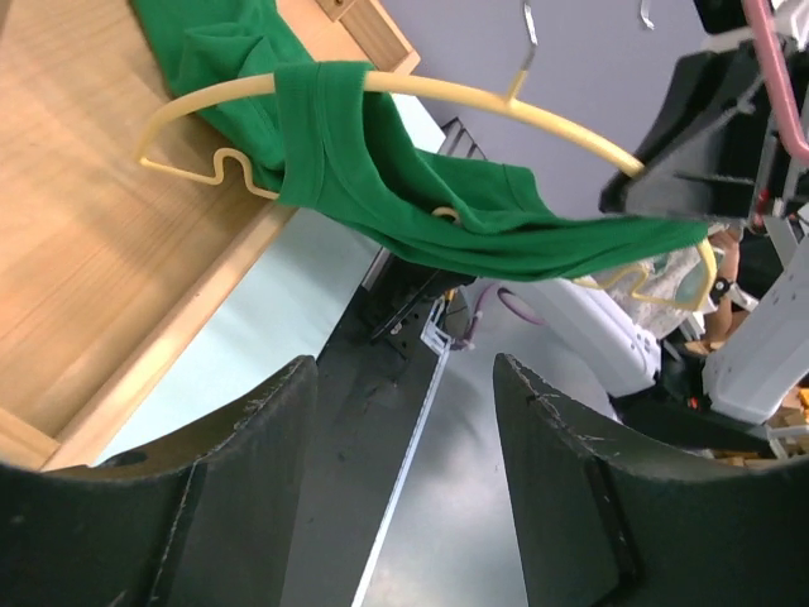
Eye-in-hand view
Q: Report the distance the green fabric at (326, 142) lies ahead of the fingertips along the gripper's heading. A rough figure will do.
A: The green fabric at (326, 142) is 6 in ahead.
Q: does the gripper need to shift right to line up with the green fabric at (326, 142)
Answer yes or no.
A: no
